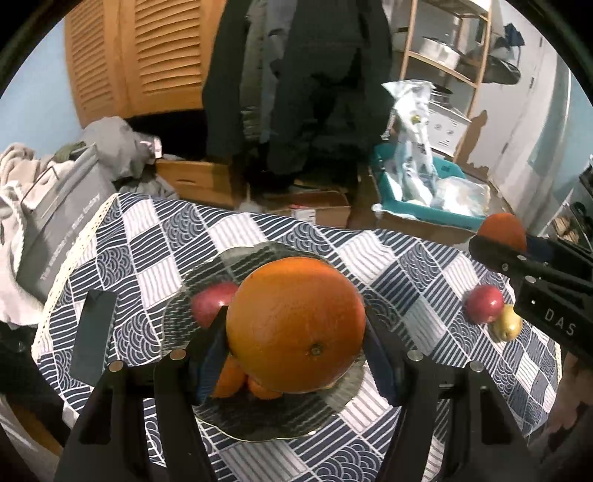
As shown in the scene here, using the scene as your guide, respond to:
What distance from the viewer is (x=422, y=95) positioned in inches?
17.21

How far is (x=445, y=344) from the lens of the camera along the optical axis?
0.273m

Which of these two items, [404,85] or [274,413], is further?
[404,85]

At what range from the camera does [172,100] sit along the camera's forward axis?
511 millimetres

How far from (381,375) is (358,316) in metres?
0.027

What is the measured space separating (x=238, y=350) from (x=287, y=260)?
0.145ft

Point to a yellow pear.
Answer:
(507, 328)

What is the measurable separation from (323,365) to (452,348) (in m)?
0.324

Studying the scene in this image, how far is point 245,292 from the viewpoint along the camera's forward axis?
88 millimetres

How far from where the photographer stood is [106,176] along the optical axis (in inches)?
14.54

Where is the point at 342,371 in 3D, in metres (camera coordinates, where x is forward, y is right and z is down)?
(0.086, 0.020, 0.052)

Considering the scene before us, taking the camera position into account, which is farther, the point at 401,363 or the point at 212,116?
the point at 212,116

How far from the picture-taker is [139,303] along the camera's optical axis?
274mm

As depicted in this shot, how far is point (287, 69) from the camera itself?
0.355 m

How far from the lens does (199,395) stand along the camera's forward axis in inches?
2.40

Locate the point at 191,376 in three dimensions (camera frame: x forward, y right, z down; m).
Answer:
(0.063, -0.035, 0.043)

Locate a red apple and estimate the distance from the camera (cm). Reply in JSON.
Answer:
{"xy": [211, 301], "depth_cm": 23.4}

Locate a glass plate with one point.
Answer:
(259,418)

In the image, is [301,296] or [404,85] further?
[404,85]

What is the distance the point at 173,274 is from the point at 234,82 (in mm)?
439
